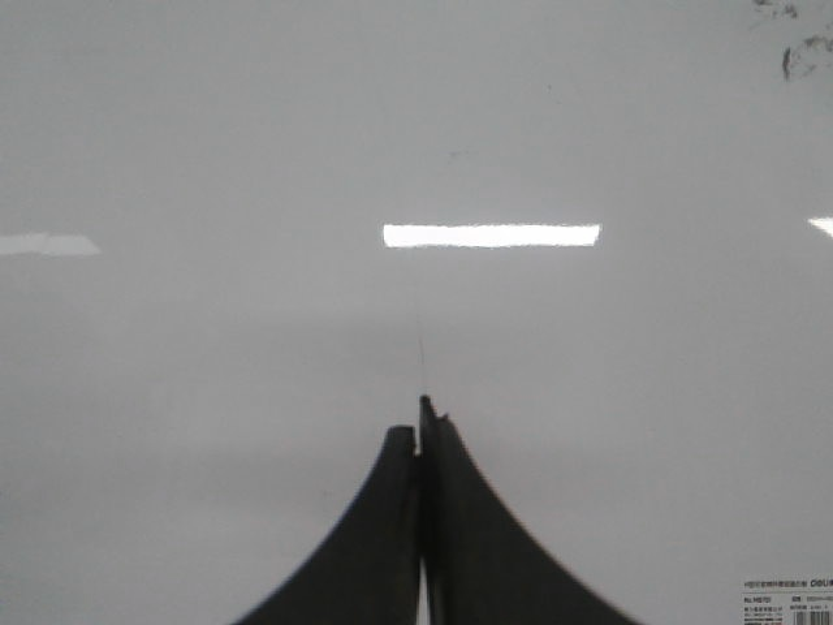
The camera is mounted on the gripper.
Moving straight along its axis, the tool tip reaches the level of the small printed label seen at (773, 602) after 5.8 inches.
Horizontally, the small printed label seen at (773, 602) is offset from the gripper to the right.
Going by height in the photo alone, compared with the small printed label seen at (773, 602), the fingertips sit higher.
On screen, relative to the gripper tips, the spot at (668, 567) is lower.
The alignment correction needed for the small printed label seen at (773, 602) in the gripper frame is 6.8 inches right and 7.1 inches down.
